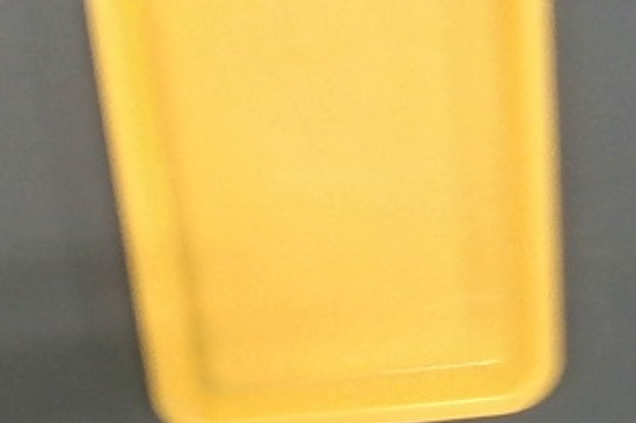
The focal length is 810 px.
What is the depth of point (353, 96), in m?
0.51
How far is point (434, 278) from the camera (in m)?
0.54
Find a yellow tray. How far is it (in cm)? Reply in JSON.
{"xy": [326, 76], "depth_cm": 51.0}
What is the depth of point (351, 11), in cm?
49.9
